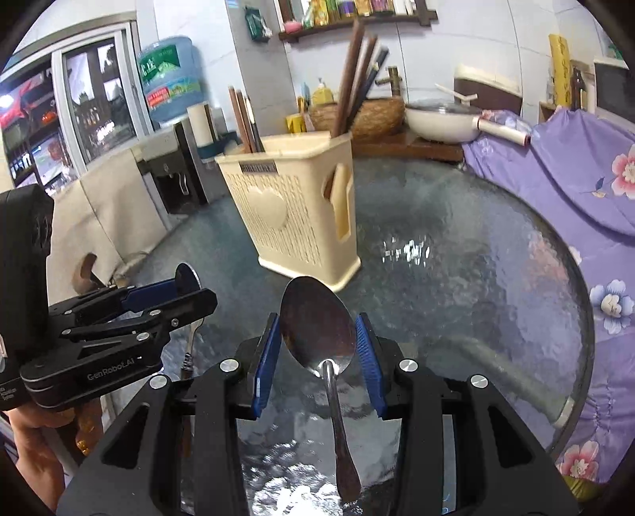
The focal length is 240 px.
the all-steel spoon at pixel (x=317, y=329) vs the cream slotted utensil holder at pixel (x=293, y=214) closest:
The all-steel spoon
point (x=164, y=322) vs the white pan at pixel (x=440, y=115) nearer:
Point (x=164, y=322)
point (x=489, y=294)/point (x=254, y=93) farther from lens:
Point (x=254, y=93)
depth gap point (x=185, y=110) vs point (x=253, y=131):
20.3 inches
